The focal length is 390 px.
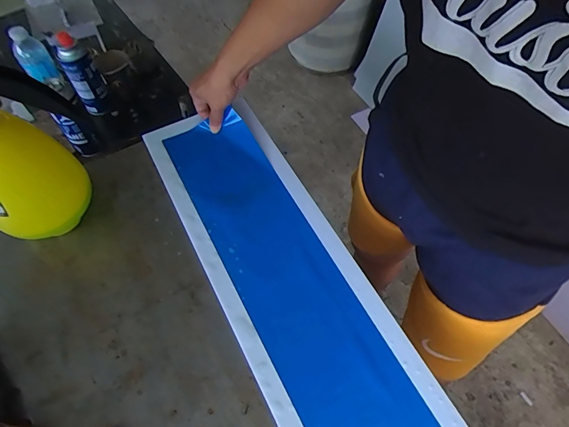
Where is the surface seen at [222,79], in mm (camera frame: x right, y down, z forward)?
(-94, -202, 585)

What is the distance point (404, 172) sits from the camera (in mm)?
514

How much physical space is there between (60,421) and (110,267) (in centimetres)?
20.0

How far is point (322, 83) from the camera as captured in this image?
1852mm

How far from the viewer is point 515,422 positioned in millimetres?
1111

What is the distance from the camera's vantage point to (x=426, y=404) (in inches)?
18.96

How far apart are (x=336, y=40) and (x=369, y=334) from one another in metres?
1.43

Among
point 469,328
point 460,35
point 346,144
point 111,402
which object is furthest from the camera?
point 346,144

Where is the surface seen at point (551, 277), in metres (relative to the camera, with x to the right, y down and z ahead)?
(0.323, 0.077, 0.470)

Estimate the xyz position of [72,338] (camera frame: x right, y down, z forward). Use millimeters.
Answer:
(-283, 167, 518)

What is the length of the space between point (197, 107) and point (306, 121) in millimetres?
1064

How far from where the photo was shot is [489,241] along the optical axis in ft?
1.52

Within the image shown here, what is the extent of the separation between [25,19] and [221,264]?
3.263 ft

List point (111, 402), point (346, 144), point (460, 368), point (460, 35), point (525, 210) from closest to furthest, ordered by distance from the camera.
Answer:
point (460, 35) < point (525, 210) < point (111, 402) < point (460, 368) < point (346, 144)

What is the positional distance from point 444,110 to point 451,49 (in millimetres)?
78

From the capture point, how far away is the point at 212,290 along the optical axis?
1.815 feet

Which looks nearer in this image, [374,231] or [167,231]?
[167,231]

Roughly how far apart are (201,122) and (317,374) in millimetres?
453

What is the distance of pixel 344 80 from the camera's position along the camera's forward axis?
1807mm

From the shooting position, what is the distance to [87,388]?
19.17 inches

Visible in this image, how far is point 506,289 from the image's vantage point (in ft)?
1.64

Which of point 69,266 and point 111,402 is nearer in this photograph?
point 111,402

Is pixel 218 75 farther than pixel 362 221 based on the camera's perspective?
No
